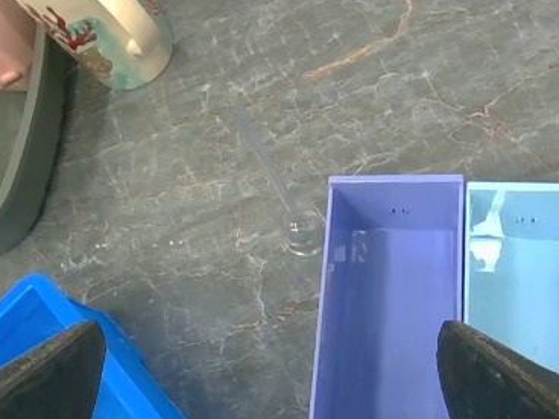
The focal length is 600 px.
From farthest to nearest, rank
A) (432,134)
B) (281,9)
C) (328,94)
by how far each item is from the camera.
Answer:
(281,9)
(328,94)
(432,134)

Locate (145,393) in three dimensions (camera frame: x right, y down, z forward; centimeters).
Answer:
(-7.3, 10.0, 31.5)

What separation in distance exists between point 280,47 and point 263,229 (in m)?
0.154

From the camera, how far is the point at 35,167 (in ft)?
1.458

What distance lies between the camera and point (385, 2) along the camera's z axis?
18.70 inches

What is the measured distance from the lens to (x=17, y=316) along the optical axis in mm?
357

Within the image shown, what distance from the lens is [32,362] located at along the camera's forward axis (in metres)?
0.110

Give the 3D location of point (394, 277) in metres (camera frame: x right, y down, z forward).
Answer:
(0.075, 0.044, 0.385)

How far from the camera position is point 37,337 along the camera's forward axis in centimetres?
38.0

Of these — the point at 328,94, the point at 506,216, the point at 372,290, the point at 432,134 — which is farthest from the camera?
the point at 328,94

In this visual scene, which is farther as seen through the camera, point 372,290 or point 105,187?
point 105,187

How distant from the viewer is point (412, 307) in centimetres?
37.6

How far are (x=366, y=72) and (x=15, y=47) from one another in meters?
0.272

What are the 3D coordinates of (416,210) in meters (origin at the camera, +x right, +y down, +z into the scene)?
(0.084, 0.001, 0.363)

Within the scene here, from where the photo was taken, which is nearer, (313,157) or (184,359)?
(184,359)

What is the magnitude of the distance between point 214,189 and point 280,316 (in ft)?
0.365

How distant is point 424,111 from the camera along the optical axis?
430mm

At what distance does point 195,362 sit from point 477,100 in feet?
0.877

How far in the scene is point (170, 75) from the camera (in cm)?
49.7

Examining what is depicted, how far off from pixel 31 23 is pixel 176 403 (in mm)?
319

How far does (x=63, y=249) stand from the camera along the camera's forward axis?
45.7cm

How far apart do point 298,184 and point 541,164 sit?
0.164m

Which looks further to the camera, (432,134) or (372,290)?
(432,134)
